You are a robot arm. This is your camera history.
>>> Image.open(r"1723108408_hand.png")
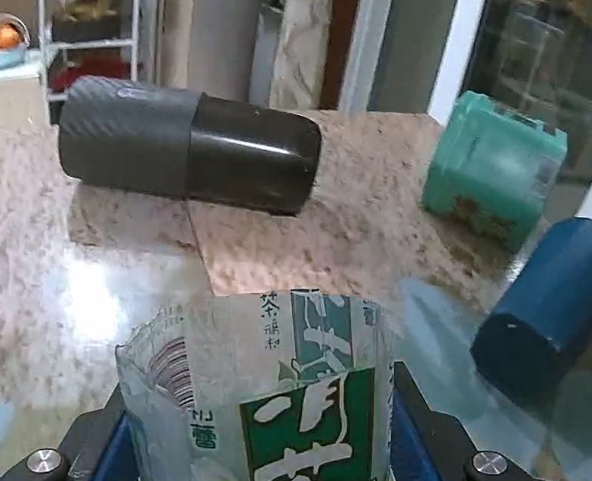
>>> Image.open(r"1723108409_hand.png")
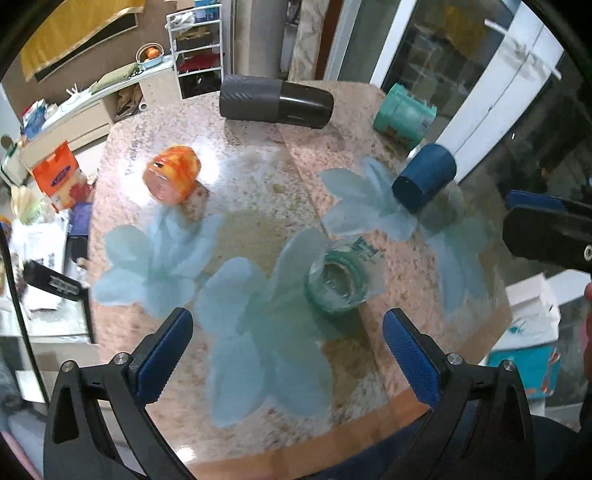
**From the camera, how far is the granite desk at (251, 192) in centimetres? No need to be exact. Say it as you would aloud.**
twenty-nine centimetres

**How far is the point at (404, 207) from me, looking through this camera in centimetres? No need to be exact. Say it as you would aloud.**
thirty-one centimetres

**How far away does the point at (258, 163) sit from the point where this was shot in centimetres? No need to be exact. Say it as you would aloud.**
thirty-one centimetres

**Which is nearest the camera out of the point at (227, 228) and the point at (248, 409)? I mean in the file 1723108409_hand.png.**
the point at (248, 409)

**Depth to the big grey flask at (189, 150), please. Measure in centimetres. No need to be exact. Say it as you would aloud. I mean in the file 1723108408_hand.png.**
twenty-nine centimetres

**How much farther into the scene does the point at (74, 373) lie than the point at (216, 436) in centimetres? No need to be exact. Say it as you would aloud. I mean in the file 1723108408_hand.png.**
thirteen centimetres

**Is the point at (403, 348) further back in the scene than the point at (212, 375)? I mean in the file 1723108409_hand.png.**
no

